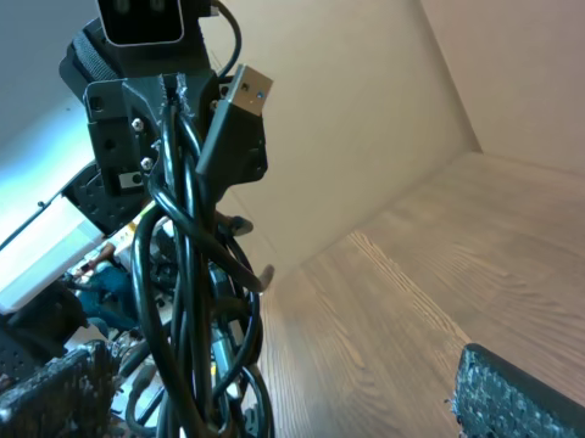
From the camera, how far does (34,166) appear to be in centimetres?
340.8

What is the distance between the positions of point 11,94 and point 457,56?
143.19 inches

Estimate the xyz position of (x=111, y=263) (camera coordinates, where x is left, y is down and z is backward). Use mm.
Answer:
(1516, 372, -3312)

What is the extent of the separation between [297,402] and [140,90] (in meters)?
0.63

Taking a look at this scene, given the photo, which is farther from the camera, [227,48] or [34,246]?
[227,48]

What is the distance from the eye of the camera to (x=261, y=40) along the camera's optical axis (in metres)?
0.95

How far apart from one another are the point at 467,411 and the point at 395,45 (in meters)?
1.04

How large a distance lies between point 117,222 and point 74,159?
3621 mm

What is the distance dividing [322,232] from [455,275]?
0.43 meters

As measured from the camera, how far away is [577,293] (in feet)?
1.80

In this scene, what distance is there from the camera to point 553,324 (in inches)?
20.93

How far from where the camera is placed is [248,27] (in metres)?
0.94

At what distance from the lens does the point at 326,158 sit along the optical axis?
103.3 centimetres

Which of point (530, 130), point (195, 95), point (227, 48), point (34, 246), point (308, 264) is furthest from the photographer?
point (308, 264)

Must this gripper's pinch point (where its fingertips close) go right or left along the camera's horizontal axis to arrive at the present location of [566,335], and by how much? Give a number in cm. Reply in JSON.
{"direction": "right", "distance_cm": 35.5}

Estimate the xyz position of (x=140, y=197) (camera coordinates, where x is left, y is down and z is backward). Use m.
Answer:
(0.120, -0.017, -0.314)

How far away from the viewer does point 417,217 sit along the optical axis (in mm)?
954

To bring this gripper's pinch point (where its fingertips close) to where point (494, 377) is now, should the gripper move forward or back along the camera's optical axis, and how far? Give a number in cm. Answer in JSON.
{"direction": "back", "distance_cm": 1.8}

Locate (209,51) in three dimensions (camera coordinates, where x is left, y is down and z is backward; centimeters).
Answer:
(19.8, -39.7, -93.3)

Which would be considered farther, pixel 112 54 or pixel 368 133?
pixel 368 133

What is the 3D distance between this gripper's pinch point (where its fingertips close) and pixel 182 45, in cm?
20.5

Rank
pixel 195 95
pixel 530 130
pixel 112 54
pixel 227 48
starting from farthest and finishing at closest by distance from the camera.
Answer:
1. pixel 227 48
2. pixel 530 130
3. pixel 112 54
4. pixel 195 95

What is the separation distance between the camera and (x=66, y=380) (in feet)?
0.24

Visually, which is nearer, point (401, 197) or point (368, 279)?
point (368, 279)

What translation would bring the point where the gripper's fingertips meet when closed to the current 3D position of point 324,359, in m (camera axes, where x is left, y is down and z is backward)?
(-0.060, 0.227, -0.641)

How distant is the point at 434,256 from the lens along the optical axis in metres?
0.80

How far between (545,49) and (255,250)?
0.76m
